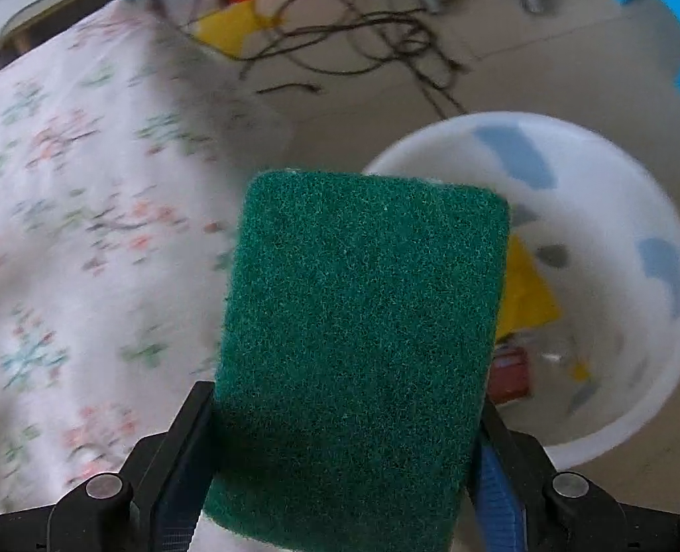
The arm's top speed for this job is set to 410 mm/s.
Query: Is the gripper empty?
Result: No, there is something held between its fingers.
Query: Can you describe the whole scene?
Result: A black two-fingered gripper is holding a rough green pad in front of the camera. To the left is a white cloth printed with small flowers and branches, and to the right a round white container with blue and grey patches holds a few items, including yellow and red ones. Behind them, dark tangled cords lie on a tiled floor.
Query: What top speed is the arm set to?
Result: 410 mm/s
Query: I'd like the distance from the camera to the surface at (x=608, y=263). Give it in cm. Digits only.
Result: 26.6
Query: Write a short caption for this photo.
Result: A gripper holds a green scouring pad beside a floral cloth and a white tub.
